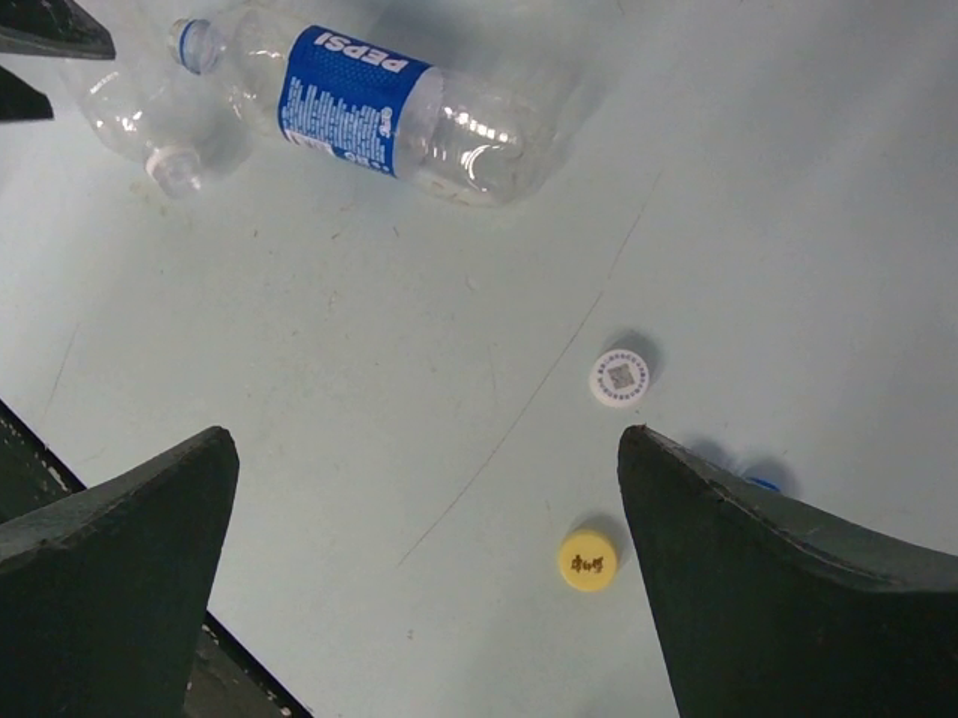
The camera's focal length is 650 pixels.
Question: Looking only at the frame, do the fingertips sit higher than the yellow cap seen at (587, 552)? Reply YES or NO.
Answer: YES

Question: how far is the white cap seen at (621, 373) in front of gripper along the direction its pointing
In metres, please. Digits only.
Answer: 0.124

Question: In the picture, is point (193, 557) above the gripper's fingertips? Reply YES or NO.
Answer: NO

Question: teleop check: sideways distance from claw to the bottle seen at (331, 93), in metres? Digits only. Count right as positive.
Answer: -0.050

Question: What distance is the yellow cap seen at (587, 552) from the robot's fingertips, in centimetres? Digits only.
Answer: 21.0

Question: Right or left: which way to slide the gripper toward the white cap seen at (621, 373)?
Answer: right

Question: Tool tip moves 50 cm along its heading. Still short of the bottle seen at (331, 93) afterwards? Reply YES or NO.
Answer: NO

